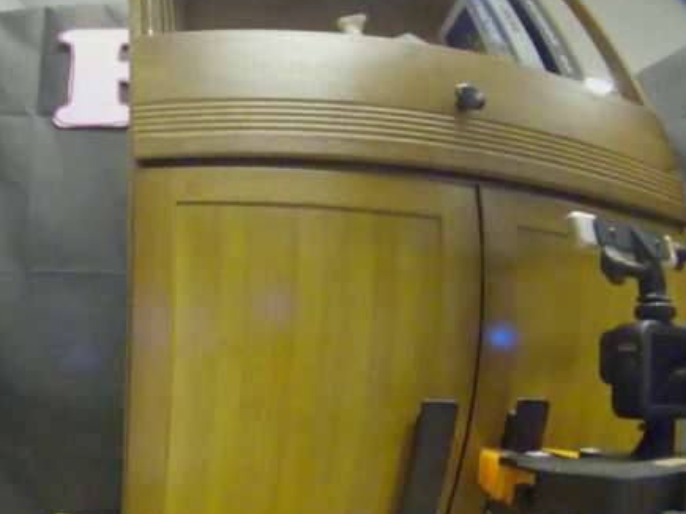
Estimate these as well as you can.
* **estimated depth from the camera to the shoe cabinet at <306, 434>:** 39.0cm
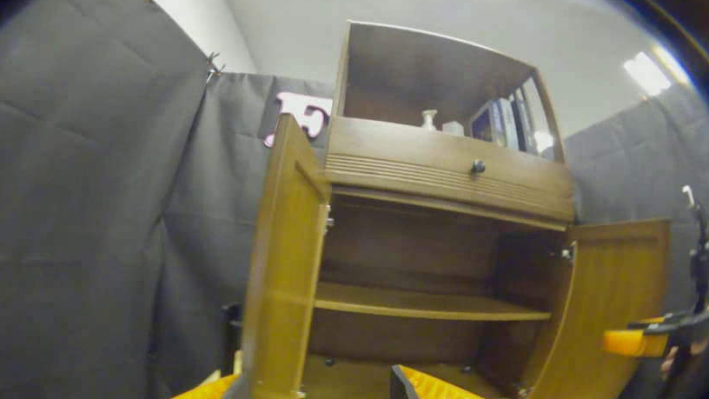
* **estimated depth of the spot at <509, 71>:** 67.8cm
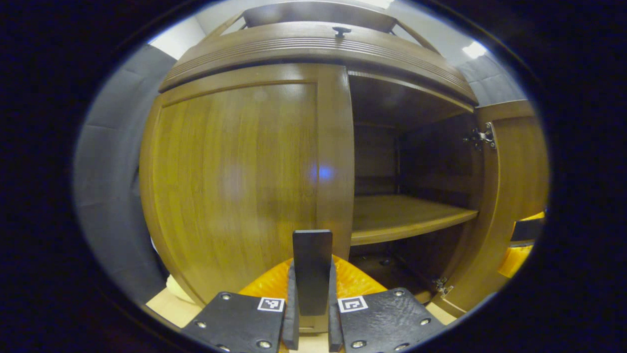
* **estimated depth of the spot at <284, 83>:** 13.2cm
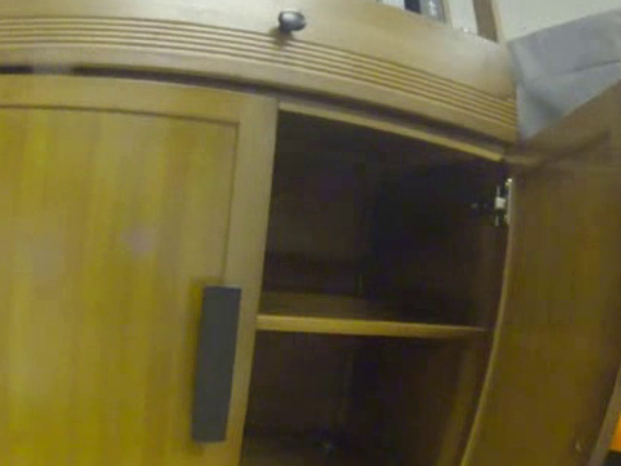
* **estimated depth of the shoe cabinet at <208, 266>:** 41.0cm
